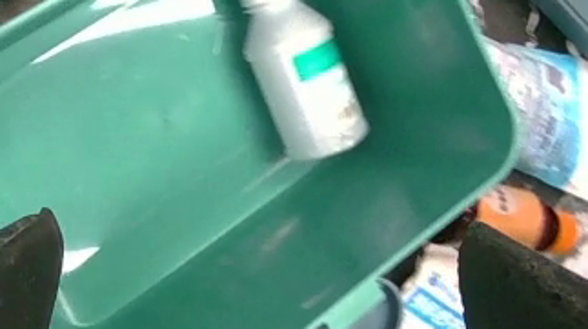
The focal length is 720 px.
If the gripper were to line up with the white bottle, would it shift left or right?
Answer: My answer: right.
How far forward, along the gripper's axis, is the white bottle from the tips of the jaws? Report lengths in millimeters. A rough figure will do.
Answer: 177 millimeters forward.
